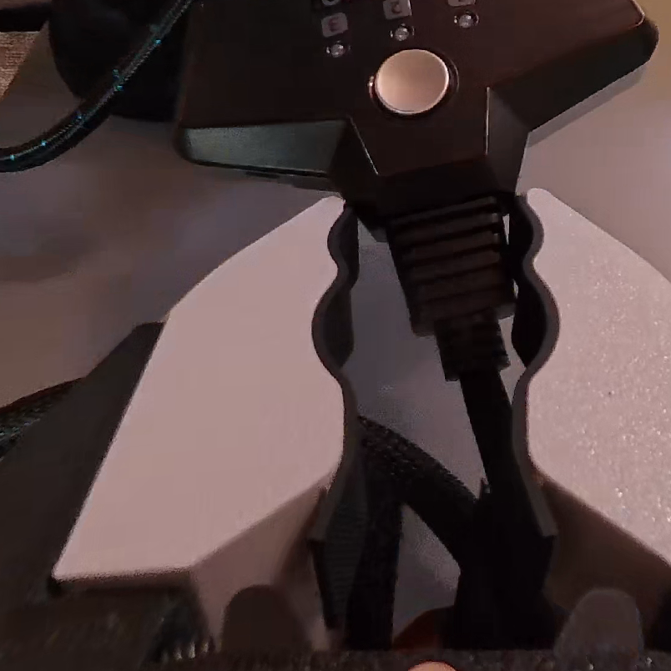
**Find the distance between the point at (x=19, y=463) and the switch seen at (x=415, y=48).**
approximately 3.8 inches

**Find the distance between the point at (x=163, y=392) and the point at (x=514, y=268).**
approximately 2.7 inches

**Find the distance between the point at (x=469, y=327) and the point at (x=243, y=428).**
approximately 2.1 inches

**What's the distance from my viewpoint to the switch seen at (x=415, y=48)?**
approximately 4.9 inches

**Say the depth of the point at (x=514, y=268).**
approximately 4.8 inches

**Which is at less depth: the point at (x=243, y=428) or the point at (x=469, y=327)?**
the point at (x=243, y=428)

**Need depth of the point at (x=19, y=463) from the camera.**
approximately 3.2 inches

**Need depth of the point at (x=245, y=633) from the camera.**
approximately 2.5 inches

